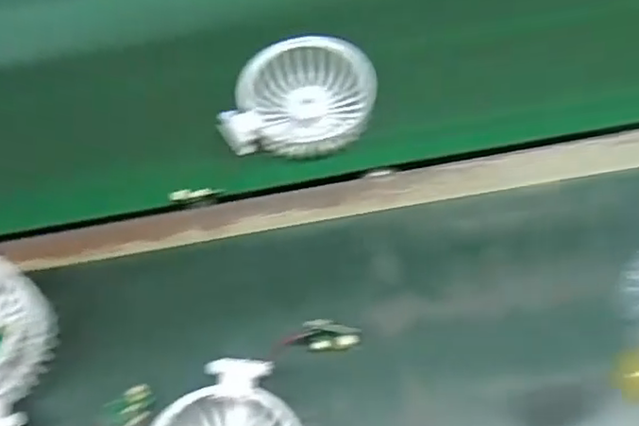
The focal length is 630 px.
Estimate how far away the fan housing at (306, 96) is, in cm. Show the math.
Edges: (218, 115), (371, 114)
Physical size ~ 11.2 cm
Apparent size = sqrt((371 - 218)**2 + (115 - 114)**2) = 153 px
Distance = focal length * physical size / apparent size = 630 * 11.2 / 153 = 46.1 cm
